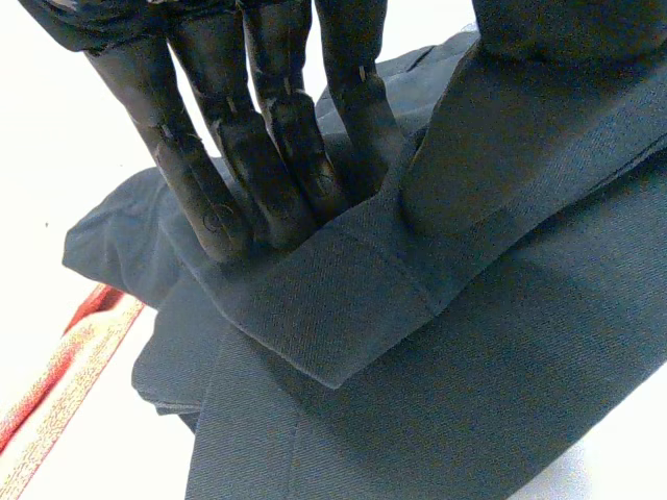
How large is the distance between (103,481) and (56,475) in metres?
0.061

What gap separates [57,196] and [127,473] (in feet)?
1.530

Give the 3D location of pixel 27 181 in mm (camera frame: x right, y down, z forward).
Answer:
(-413, -97, 546)

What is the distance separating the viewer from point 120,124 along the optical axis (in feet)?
1.974

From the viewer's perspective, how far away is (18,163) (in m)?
0.537

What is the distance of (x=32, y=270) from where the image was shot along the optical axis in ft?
1.851

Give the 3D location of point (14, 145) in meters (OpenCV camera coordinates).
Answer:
(-0.421, -0.142, 0.533)

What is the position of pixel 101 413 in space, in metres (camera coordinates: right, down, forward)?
(-0.176, 0.121, 0.307)

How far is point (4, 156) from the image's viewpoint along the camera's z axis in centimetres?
52.9

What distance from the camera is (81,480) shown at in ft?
0.876

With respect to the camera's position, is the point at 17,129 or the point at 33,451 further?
the point at 17,129

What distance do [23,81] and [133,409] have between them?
492mm

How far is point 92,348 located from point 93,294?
6.0 centimetres

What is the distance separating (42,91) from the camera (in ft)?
1.777

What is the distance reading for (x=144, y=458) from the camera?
0.248 m

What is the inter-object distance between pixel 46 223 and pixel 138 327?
1.045 ft

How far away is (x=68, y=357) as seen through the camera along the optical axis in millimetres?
363

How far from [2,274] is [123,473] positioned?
0.446 m

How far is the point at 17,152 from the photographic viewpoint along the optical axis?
53.5cm

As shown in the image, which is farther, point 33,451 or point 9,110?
point 9,110
